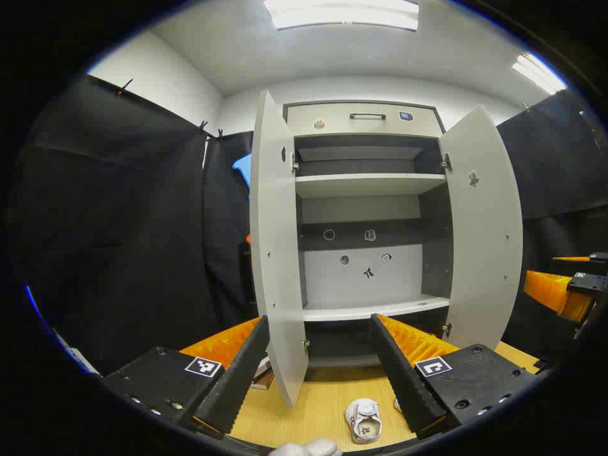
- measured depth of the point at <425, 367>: 5.9 cm
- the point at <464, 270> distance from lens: 42.4 cm
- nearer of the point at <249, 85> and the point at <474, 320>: the point at <474, 320>
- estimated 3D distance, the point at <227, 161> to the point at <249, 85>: 160.1 cm
